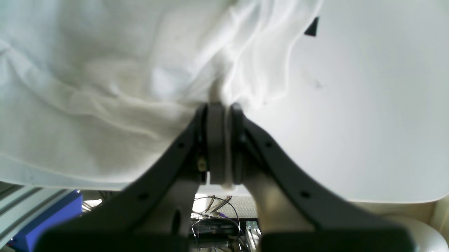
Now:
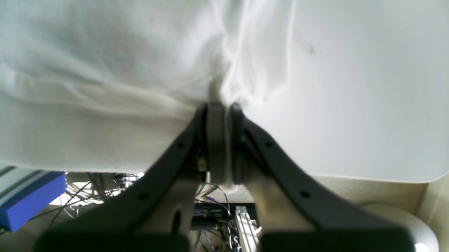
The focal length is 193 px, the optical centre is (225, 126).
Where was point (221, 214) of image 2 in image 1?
[231, 230]
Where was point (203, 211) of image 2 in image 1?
[213, 227]
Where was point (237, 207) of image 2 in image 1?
[247, 222]
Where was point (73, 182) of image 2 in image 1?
[86, 200]
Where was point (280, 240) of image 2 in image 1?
on the gripper
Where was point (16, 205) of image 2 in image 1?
[36, 229]
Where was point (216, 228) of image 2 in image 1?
[226, 244]
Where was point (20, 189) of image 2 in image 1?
[39, 213]
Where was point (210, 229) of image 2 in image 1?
[221, 246]
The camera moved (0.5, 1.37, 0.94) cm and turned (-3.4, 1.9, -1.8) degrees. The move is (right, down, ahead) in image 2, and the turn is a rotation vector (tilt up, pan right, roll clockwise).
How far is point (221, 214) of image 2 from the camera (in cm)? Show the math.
In image 1: (231, 230)
Lens distortion: small
With the camera's turn undone = (231, 230) rotated by (3.4, -1.9, 1.8) degrees = (222, 216)
Disparity in y = 216 − 214 = 2 px, too small to triangulate
Depth ≈ 98.4 cm
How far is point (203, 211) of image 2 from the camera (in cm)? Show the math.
In image 1: (213, 227)
Lens distortion: small
With the camera's turn undone = (213, 227) rotated by (3.4, -1.9, 1.8) degrees = (204, 213)
Disparity in y = 213 − 211 = 2 px, too small to triangulate
Depth ≈ 97.2 cm
